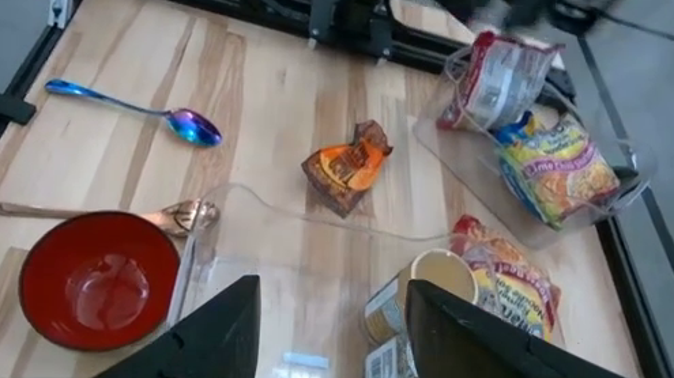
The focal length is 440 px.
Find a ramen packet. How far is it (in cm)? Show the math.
Location: (526, 299)
Opposite edges: (452, 242), (555, 317)
Size in the image = √((555 − 452)² + (317 − 242)²) = 127 px
Actual size ≈ 12.9 cm
Distance from the camera = focal length × actual size / size in the image = 440 × 12.9 / 127 = 44.7 cm
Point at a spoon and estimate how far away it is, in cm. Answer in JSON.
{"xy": [189, 124], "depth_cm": 48.8}
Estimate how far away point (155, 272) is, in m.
0.37
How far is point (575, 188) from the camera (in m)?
0.51
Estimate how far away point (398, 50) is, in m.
0.66
